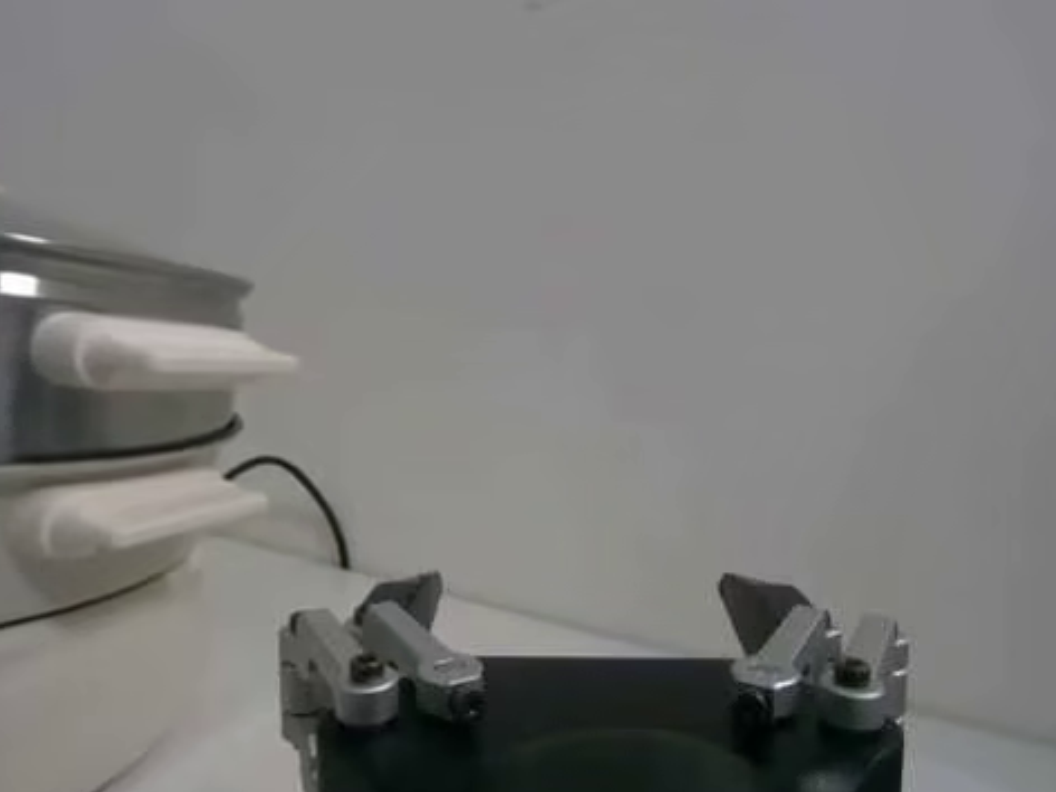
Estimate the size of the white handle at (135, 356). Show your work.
Physical span ≈ 8.6 cm
Endpoints: (32, 345), (285, 372)
Span in pixels = √((285 − 32)² + (372 − 345)²) = 254 px
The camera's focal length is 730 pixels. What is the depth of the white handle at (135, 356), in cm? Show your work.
Distance = focal length × physical span ÷ span in pixels = 730 × 8.6 ÷ 254 = 24.7 cm
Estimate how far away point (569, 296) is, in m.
0.550
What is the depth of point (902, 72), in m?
0.474
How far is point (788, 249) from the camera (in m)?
0.501
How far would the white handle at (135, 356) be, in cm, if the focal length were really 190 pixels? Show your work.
Distance = focal length × physical span ÷ span in pixels = 190 × 8.6 ÷ 254 = 6.4 cm
